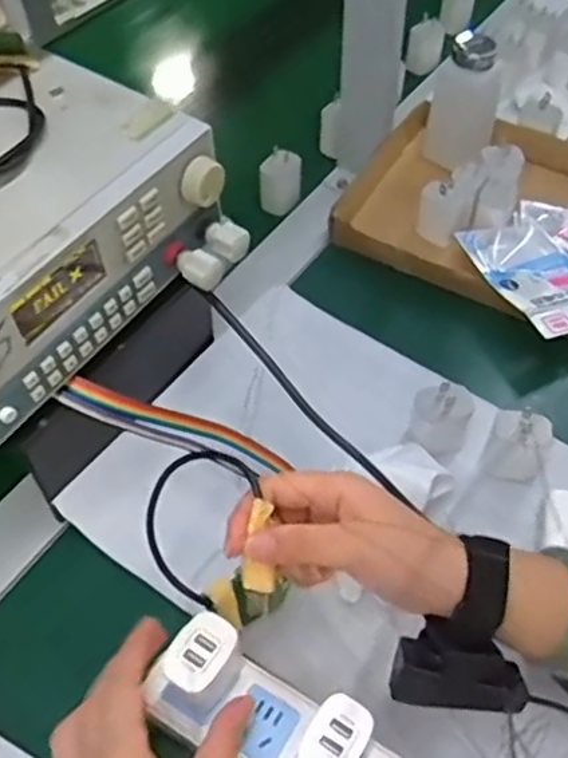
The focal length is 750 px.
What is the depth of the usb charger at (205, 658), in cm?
42.2
